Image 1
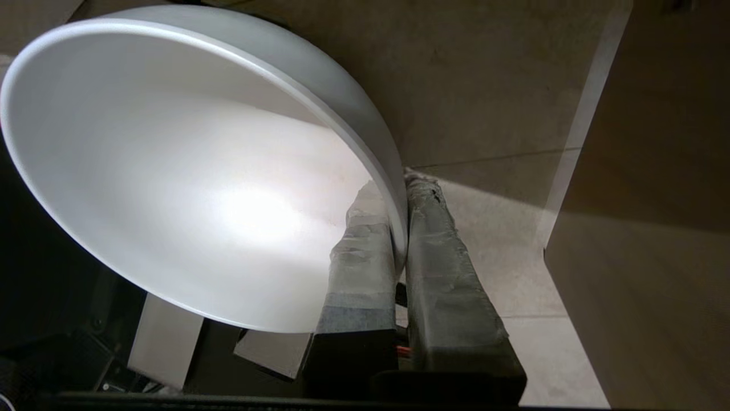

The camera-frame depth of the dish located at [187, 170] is 6.9 inches.
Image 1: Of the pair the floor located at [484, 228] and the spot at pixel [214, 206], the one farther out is the floor located at [484, 228].
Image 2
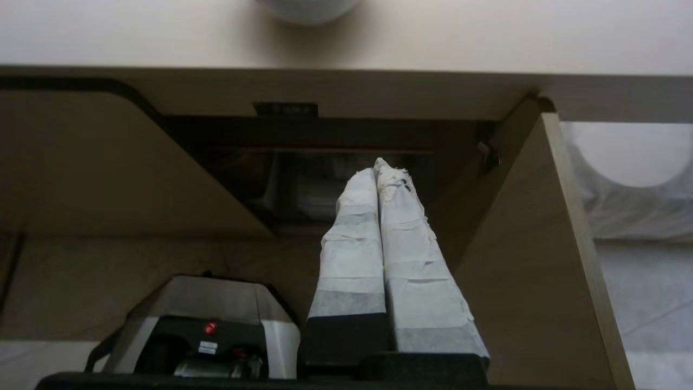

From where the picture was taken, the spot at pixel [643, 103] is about 13.9 inches away.
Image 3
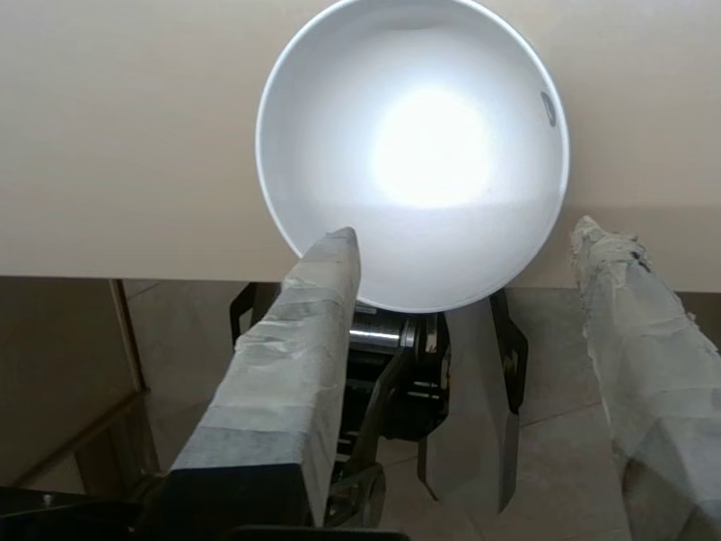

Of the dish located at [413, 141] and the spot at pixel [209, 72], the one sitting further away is the spot at pixel [209, 72].
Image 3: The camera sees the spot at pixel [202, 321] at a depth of 64.8 inches.
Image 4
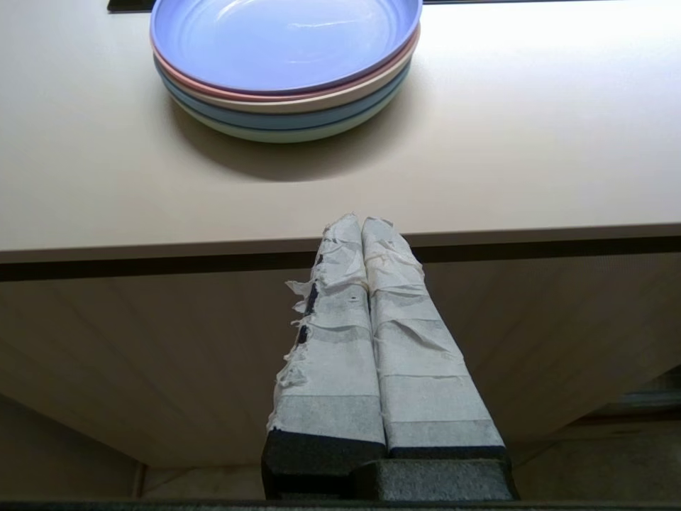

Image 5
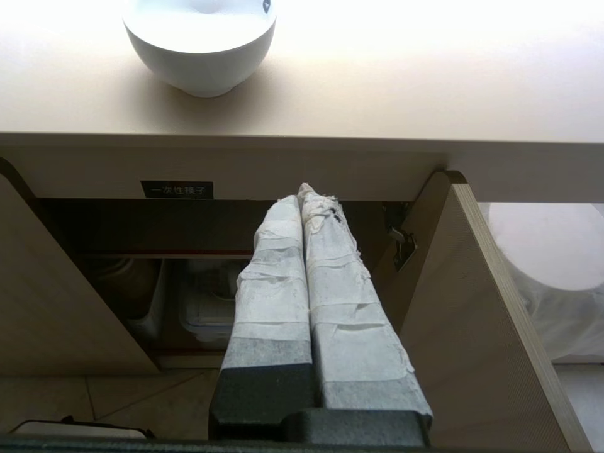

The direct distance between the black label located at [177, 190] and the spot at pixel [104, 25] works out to 6.7 inches.
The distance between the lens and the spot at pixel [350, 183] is 16.1 inches.
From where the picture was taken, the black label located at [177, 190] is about 15.8 inches away.
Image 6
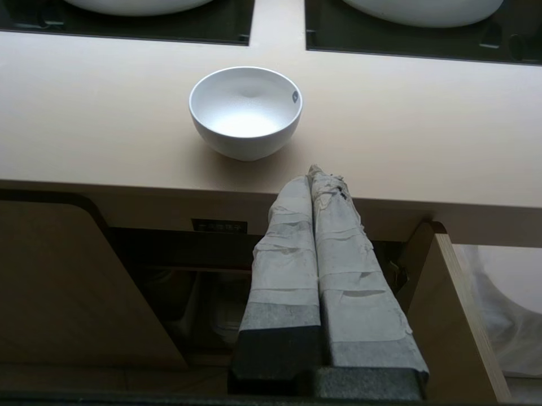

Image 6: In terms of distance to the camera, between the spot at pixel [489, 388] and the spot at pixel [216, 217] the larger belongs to the spot at pixel [216, 217].
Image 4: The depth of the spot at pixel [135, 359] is 15.5 inches.
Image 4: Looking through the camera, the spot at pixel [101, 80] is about 12.7 inches away.
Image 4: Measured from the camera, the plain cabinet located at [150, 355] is 15.3 inches away.
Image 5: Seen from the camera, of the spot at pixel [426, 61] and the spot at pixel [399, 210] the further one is the spot at pixel [399, 210].
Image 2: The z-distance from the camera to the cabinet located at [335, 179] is 41.1 inches.
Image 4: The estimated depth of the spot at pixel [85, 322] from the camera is 13.0 inches.
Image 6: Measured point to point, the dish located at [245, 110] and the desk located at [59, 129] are 8.6 inches apart.
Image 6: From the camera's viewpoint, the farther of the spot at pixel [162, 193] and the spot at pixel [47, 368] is the spot at pixel [47, 368].
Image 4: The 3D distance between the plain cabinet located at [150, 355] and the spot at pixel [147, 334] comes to 1.7 inches.
